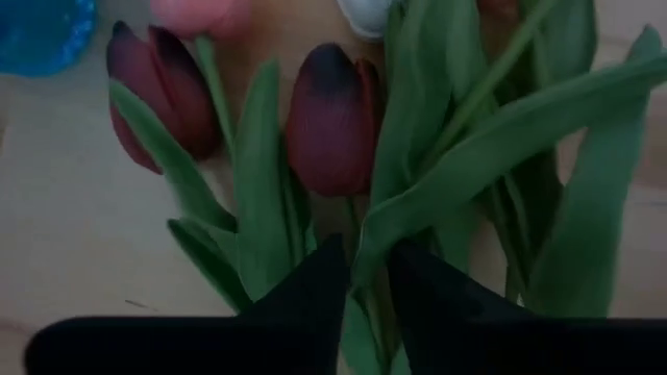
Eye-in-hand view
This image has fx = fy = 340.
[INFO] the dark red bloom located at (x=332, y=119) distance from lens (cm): 9.9
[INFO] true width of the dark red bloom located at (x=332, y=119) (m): 0.028
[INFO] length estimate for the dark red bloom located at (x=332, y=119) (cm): 4.4
